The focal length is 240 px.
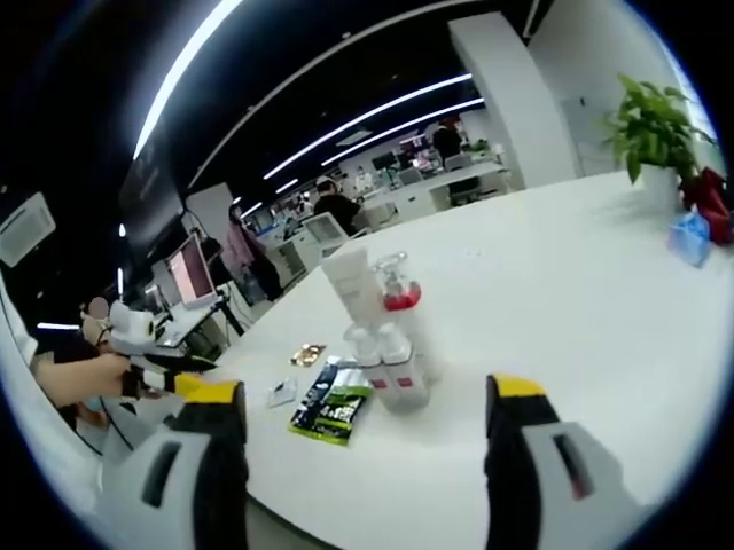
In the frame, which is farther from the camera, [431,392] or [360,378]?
[360,378]

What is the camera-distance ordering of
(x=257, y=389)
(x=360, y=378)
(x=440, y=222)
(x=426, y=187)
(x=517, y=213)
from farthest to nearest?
(x=426, y=187) > (x=440, y=222) > (x=517, y=213) > (x=257, y=389) > (x=360, y=378)

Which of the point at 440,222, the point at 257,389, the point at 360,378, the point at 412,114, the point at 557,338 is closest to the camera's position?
the point at 557,338

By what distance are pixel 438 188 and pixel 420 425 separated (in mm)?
2468

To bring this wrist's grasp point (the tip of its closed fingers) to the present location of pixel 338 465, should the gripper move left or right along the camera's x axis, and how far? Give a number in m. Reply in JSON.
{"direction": "left", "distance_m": 0.041}

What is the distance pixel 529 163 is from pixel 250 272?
3894mm

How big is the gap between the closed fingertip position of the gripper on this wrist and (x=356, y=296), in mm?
143

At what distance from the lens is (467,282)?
45.0 cm

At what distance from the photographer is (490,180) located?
2668 millimetres

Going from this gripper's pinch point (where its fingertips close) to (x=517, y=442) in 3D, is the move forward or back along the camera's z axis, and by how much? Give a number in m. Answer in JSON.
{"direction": "back", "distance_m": 0.078}

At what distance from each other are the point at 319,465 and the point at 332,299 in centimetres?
47.9

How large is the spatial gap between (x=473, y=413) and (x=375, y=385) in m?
0.114

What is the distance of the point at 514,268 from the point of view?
40.8 centimetres

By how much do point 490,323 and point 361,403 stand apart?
0.714ft

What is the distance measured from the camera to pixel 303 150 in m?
4.348

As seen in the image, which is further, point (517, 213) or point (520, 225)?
point (517, 213)

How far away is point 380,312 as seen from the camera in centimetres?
26.0

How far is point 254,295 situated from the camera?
3525mm

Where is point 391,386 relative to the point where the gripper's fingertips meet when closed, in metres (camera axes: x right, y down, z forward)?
(0.018, 0.067, 0.112)

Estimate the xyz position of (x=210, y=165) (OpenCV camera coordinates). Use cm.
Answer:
(-288.7, -202.6, 347.6)

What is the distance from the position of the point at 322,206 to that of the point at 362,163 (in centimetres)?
305.1

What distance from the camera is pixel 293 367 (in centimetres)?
43.3

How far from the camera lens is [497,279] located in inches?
16.13

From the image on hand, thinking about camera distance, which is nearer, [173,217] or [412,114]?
[173,217]

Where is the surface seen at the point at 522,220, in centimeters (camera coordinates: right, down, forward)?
(46.6, -15.8, 58.9)

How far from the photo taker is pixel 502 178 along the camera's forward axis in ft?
8.131

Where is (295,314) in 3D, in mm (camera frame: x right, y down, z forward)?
(-204, 119, 676)
